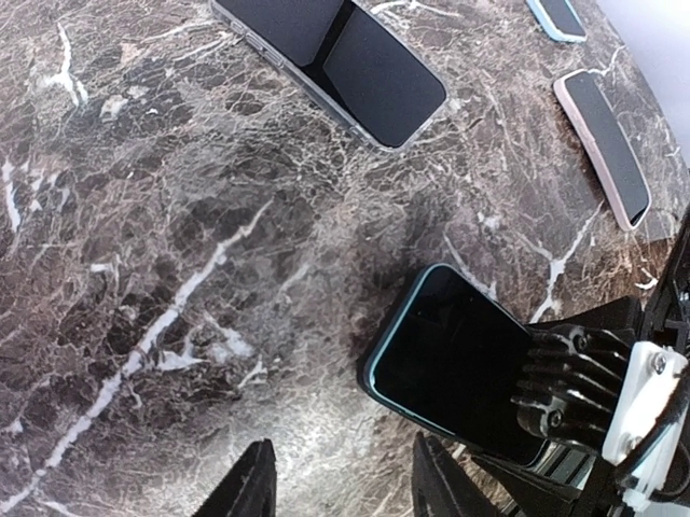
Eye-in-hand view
lateral offset of the bare phone at [583, 101] from the gripper fingers, in cm? Roughly is fine. Answer: Right by 21cm.
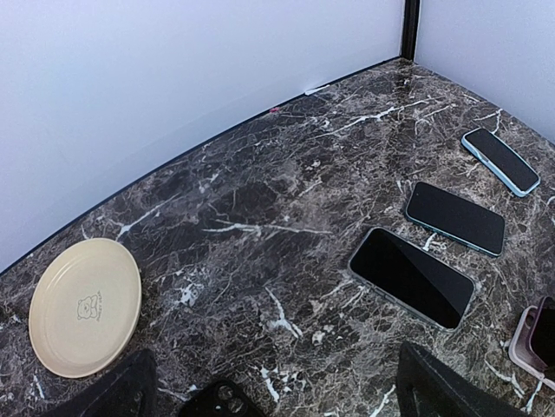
lateral offset of the beige plate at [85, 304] from the gripper fingers, in cm? Roughly is fine. Answer: Left by 26cm.
